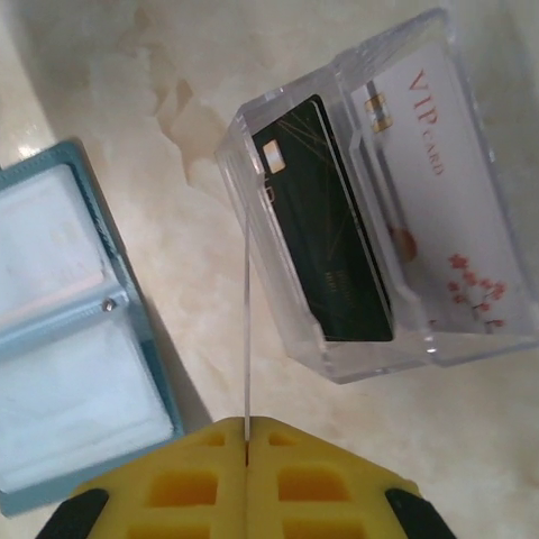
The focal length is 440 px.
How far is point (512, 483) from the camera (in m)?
0.200
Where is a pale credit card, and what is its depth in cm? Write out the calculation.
Pixel: (434, 185)
Edges: (395, 64), (482, 333)
Apparent size = sqrt((482 - 395)^2 + (333 - 64)^2) = 283 px
Physical size ≈ 9.2 cm
Depth = focal length * physical size / apparent size = 440 * 9.2 / 283 = 14.3 cm
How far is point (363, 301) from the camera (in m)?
0.156
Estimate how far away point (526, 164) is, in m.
0.182
